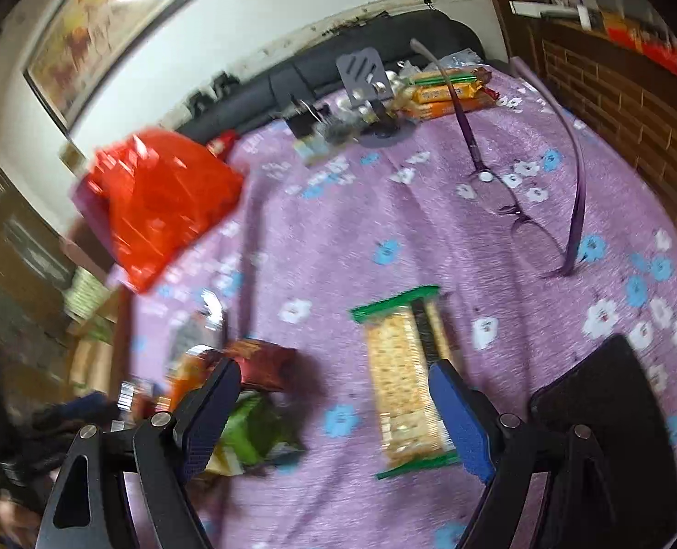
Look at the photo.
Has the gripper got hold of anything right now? No, its jaws are open and it doesn't seem to be holding anything.
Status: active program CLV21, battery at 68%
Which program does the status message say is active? CLV21
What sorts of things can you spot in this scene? Eyeglasses, wrapped snacks, a grey slotted spatula, a red plastic bag, a framed picture
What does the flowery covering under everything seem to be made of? It seems to be made of fabric.
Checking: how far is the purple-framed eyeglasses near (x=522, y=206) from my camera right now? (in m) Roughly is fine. about 0.19 m
